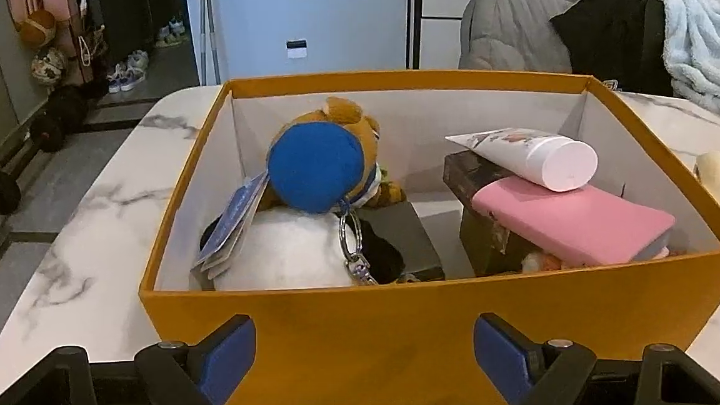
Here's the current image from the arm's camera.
Would pulling the blue cap at (x=317, y=160) toward the pink notebook mean dragging it to the right in the image?

yes

Sweeping your eyes right to left across the picture, which one do you see second, the blue cap at (x=317, y=160) or the pink notebook?

the blue cap

Pulling a blind down over this picture from the top, which disappears first: the blue cap at (x=317, y=160) or the pink notebook?

the blue cap

Claim one: the orange box at (x=359, y=355) is bigger than the blue cap at (x=317, y=160). Claim two: the blue cap at (x=317, y=160) is bigger than the orange box at (x=359, y=355). Which claim is false, claim two or claim one?

claim two

